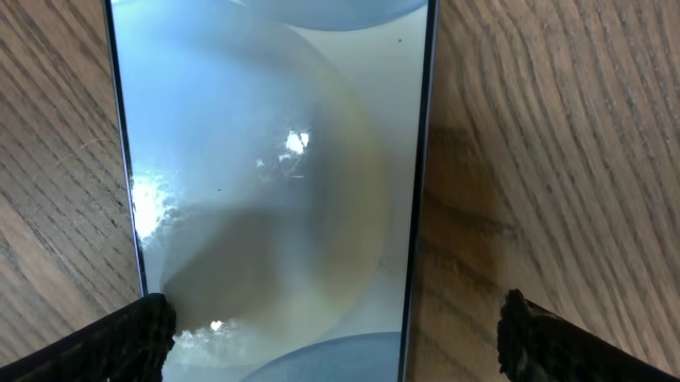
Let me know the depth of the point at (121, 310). 8.0 cm
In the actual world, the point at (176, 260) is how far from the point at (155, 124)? 4.0 cm
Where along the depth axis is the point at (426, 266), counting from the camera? 10.2 cm
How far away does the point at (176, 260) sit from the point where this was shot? 10.2 cm
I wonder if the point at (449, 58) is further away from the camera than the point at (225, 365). No
